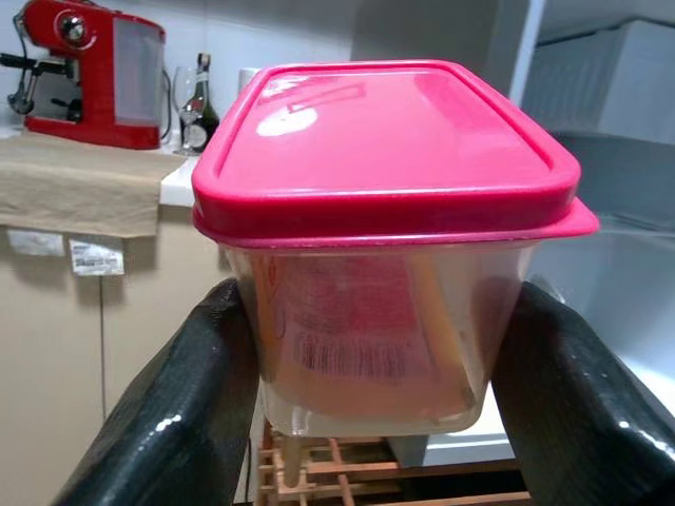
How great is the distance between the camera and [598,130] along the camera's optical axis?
0.438 meters

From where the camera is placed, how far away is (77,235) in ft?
2.128

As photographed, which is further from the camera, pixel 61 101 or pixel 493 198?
pixel 61 101

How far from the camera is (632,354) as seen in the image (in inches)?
21.92

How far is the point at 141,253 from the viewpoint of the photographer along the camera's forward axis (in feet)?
2.293

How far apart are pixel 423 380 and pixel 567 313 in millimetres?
33

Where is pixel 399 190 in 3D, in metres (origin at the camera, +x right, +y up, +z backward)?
(0.009, 0.009, -0.062)

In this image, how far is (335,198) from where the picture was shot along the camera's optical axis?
6.2 cm

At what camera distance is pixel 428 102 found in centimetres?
10.1

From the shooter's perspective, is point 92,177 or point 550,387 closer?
point 550,387

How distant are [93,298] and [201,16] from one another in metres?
0.738

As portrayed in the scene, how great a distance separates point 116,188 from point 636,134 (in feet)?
2.207

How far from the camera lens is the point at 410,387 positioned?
94 mm

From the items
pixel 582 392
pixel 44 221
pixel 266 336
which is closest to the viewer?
pixel 582 392

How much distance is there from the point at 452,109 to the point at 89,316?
0.781 m

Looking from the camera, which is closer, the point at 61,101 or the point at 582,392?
the point at 582,392

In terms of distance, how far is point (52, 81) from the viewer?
101.3cm

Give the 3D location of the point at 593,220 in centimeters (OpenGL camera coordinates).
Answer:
(3.8, 0.5, -6.4)

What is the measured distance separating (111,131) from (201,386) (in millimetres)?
1010

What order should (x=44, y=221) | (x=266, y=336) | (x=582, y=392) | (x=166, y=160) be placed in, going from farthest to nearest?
1. (x=166, y=160)
2. (x=44, y=221)
3. (x=266, y=336)
4. (x=582, y=392)

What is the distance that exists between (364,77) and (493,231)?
0.076 meters

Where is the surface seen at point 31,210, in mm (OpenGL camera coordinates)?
(-446, 61, -622)

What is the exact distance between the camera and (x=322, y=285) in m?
0.074
